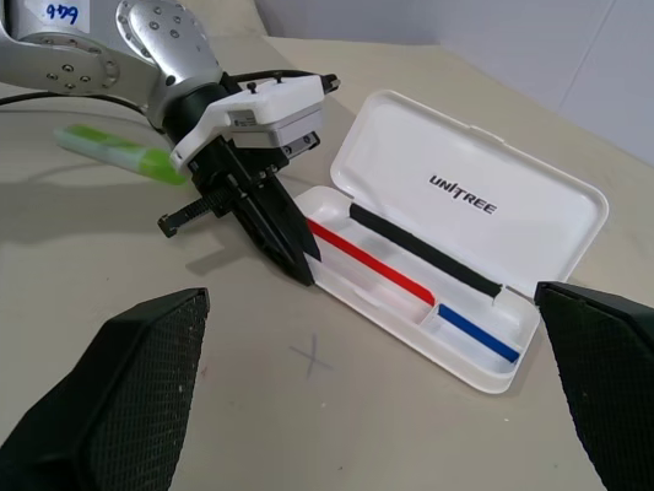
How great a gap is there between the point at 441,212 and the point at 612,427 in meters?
0.282

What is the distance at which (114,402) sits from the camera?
2.43 inches

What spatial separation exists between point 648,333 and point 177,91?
0.927 feet

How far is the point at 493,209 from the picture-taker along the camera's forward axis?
1.098ft

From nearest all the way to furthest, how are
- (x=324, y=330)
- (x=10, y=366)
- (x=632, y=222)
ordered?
(x=10, y=366) → (x=324, y=330) → (x=632, y=222)

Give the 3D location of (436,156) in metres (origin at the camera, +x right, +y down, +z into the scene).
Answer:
(0.079, -0.064, 0.350)

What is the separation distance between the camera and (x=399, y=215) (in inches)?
14.12

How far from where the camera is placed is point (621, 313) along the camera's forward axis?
0.243ft

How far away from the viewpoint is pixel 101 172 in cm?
36.8

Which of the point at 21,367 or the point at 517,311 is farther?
the point at 517,311

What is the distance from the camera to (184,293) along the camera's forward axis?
96mm

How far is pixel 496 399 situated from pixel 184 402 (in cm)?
23.4

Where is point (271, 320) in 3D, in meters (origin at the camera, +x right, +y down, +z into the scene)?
(-0.033, 0.045, 0.290)

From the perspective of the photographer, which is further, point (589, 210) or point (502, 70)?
point (502, 70)

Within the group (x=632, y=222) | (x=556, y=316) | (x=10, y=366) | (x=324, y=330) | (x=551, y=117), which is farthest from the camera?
(x=551, y=117)

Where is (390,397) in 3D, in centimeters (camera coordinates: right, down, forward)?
(3.5, 8.4, 26.4)

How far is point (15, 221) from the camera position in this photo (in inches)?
12.26

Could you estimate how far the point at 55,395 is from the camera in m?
0.062

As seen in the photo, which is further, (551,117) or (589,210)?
(551,117)

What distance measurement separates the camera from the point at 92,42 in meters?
0.264

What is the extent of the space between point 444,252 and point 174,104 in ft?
0.672

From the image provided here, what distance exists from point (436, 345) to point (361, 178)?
0.142 metres

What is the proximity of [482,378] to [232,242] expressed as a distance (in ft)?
0.610
